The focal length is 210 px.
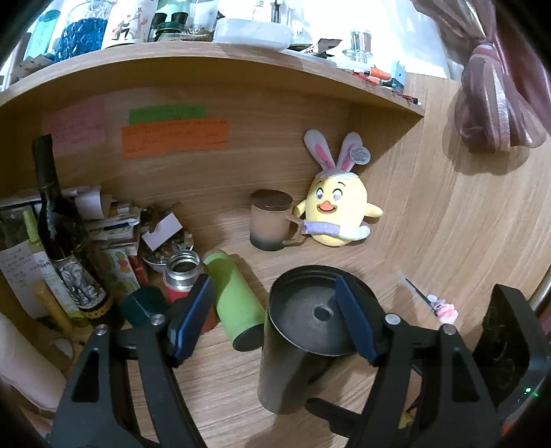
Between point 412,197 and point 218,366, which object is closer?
point 218,366

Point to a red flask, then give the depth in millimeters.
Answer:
(181, 272), 226 millimeters

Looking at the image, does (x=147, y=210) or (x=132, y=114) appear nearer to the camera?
(x=132, y=114)

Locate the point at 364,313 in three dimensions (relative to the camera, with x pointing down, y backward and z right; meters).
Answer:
(0.038, -0.078, 0.038)

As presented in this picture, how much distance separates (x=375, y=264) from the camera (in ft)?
1.52

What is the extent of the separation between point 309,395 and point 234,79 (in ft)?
1.26

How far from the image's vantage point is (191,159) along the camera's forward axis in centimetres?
37.2

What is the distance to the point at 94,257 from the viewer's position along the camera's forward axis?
20.6 centimetres

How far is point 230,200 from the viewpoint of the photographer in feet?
1.51

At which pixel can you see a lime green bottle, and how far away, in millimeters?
[238, 299], 274 millimeters

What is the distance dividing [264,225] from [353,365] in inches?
12.29

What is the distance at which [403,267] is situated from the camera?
0.43 m

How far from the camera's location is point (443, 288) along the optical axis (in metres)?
0.34

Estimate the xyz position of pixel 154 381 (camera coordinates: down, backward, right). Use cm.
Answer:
(4.9, -4.4, -3.8)

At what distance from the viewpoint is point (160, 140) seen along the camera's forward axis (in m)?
0.32

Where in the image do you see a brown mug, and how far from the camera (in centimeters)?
(271,224), 43.3 centimeters

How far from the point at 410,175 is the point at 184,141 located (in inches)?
18.36

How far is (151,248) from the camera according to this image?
1.060 ft

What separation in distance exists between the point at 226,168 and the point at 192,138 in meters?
0.10

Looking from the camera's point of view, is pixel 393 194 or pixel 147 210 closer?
pixel 147 210
